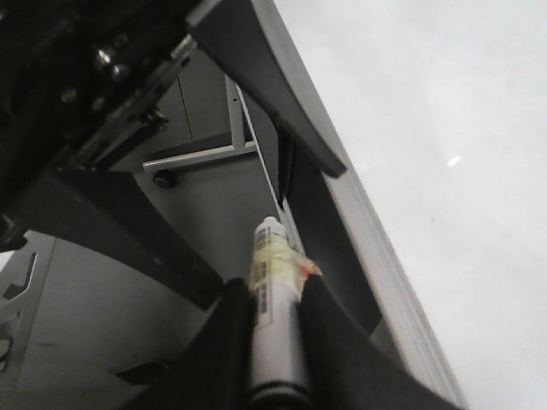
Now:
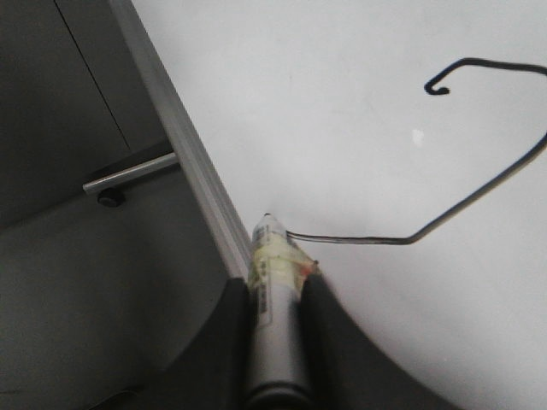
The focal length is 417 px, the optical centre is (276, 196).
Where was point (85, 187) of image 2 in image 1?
[144, 165]
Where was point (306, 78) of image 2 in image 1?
[450, 65]
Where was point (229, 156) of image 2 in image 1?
[356, 129]
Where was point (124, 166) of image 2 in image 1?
[183, 152]
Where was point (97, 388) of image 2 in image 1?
[127, 354]
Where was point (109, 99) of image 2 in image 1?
[185, 86]
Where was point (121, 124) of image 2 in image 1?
[190, 111]
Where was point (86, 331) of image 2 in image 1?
[125, 300]
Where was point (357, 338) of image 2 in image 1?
on the gripper
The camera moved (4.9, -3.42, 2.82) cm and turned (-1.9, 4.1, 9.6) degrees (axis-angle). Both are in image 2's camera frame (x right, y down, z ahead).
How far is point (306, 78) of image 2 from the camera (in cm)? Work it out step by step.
In image 1: (450, 65)
Lens distortion: small
Corrected for the turn = (450, 65) rotated by (1.9, -4.1, -9.6) degrees = (393, 29)
Shift in x = 393 − 306 = 87 px
Pixels from centre = 393 − 276 = 117 px
Depth = (focal length × move right − pixels from centre × move ahead) ÷ shift = (417 × 4.9 − 117 × 2.82) ÷ 87 = (2043.3 − 329.94) ÷ 87 = 1713.36 ÷ 87 = 19.7 cm
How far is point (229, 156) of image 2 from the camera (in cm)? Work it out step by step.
In image 1: (356, 129)
Lens distortion: small
Corrected for the turn = (356, 129) rotated by (1.9, -4.1, -9.6) degrees = (313, 106)
Shift in x = 313 − 229 = 84 px
Pixels from centre = 313 − 276 = 37 px
Depth = (focal length × move right − pixels from centre × move ahead) ÷ shift = (417 × 4.9 − 37 × 2.82) ÷ 84 = (2043.3 − 104.34) ÷ 84 = 1938.96 ÷ 84 = 23.1 cm
